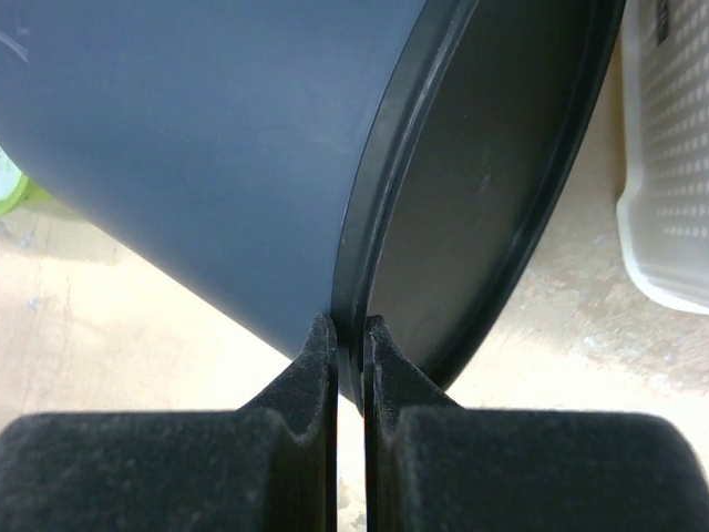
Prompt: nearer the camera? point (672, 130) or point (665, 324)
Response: point (672, 130)

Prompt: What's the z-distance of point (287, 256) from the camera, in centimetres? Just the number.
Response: 14.2

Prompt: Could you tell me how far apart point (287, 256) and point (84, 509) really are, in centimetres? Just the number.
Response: 11.4

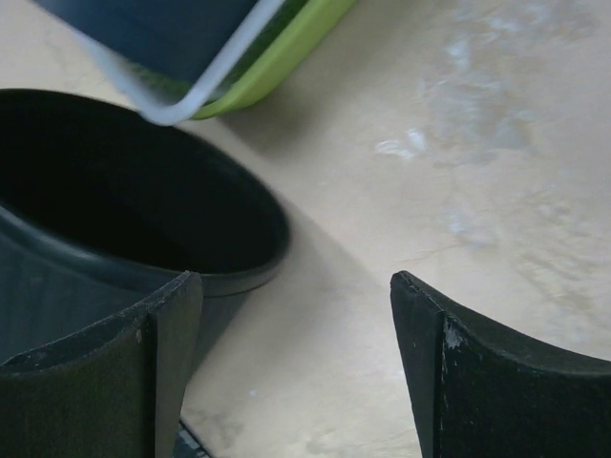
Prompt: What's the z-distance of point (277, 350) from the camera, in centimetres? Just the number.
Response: 40.8

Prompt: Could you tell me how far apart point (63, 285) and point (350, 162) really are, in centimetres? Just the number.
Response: 24.1

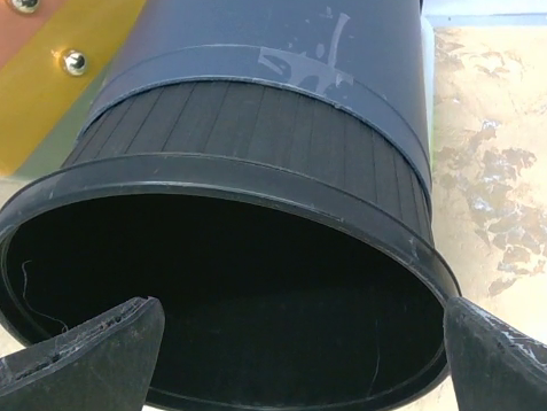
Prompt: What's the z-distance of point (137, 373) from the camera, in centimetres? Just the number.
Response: 13.1

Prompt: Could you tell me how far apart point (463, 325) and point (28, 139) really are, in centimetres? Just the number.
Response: 43.0

